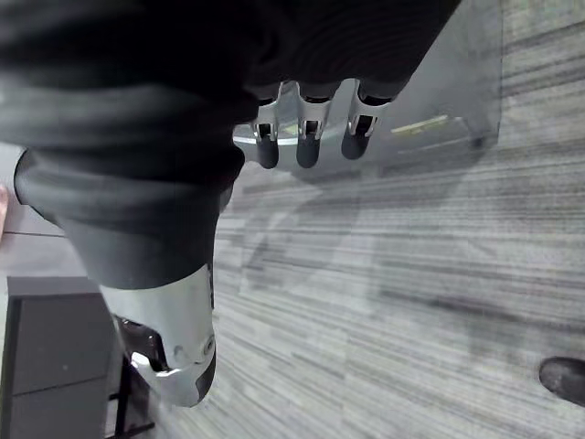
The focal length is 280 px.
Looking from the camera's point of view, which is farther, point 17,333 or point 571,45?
point 17,333

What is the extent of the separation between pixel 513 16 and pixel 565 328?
572 mm

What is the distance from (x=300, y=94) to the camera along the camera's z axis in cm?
13.7

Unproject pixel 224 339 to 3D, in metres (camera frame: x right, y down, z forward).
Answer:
(-0.231, 0.435, 1.073)

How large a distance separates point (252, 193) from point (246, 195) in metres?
0.040

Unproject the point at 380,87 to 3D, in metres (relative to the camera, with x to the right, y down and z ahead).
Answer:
(0.031, -0.045, 0.089)

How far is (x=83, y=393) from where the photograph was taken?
3.860 ft

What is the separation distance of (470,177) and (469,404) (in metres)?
0.435

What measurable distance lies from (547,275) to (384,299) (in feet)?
0.967

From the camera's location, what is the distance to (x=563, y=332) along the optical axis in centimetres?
43.5

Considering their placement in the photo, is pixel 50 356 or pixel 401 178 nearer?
pixel 401 178

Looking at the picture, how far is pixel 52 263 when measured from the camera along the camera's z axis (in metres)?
1.439

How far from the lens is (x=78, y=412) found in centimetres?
116.4

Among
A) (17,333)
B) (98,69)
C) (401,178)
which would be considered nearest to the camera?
(98,69)

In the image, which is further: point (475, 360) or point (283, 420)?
point (283, 420)

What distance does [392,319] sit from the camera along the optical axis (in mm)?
630

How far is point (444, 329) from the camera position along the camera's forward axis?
0.556 m

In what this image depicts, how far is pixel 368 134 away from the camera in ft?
0.504

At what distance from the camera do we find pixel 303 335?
806mm

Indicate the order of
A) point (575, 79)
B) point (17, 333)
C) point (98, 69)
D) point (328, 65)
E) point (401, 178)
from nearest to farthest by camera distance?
point (98, 69) → point (328, 65) → point (575, 79) → point (401, 178) → point (17, 333)

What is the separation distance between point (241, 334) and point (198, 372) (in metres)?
0.999

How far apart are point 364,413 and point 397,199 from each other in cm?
51.4

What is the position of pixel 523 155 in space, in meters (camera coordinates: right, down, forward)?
(0.430, -0.129, 0.492)
